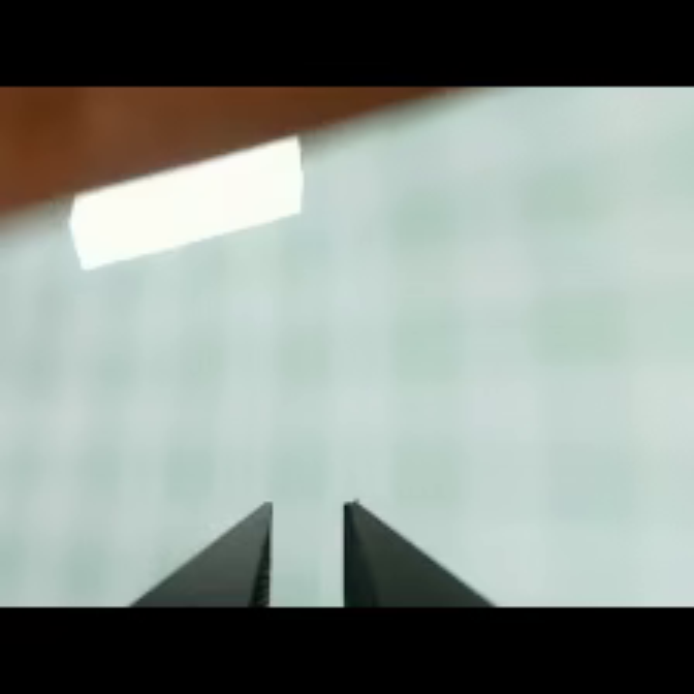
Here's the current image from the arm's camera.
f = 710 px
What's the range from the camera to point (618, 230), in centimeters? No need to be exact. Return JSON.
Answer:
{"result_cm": 33}
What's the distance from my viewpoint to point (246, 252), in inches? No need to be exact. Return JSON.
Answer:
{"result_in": 18}
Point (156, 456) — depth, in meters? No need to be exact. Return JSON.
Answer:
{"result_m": 0.44}
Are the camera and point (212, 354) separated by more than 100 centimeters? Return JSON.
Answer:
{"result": false}
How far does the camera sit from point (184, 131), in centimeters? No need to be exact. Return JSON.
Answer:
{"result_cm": 49}
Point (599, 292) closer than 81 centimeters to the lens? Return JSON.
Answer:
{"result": true}
